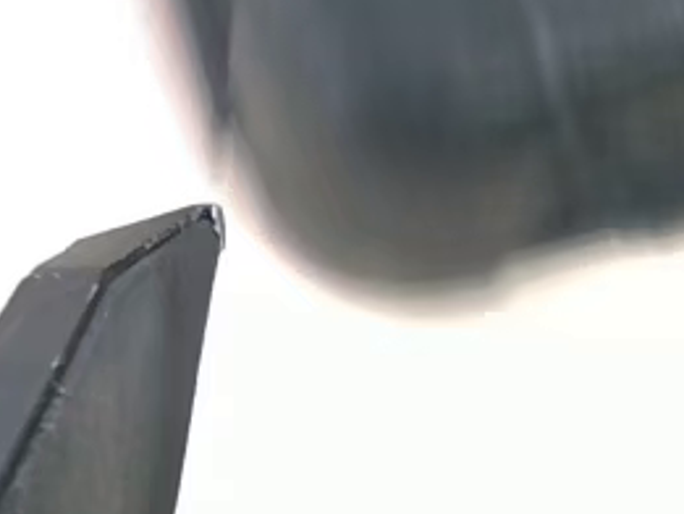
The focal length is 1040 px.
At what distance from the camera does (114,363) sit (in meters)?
0.078

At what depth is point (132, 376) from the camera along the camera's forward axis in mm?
82

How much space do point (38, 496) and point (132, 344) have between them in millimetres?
17

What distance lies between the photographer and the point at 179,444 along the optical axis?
98 mm

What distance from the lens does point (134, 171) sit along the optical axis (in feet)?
0.578

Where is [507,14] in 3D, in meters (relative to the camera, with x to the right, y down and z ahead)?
(0.022, -0.033, 0.136)

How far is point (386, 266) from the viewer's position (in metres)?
0.166

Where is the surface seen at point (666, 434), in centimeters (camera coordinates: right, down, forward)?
(5.2, 2.9, 16.4)

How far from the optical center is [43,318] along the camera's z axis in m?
0.076

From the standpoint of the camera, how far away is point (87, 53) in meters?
0.182

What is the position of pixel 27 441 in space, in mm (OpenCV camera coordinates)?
(-19, 11, 67)

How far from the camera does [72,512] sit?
0.236 ft

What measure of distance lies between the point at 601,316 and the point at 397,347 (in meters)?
0.035

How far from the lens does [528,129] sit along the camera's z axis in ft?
0.449
